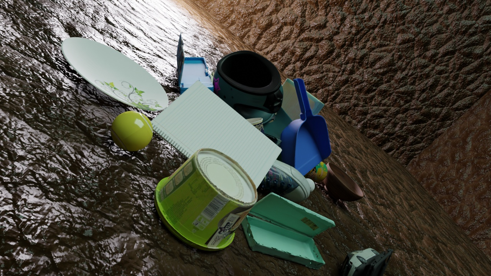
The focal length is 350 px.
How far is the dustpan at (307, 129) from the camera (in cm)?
92.7
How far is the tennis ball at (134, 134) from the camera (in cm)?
56.9
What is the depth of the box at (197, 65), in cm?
100.7
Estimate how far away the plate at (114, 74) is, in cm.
72.1
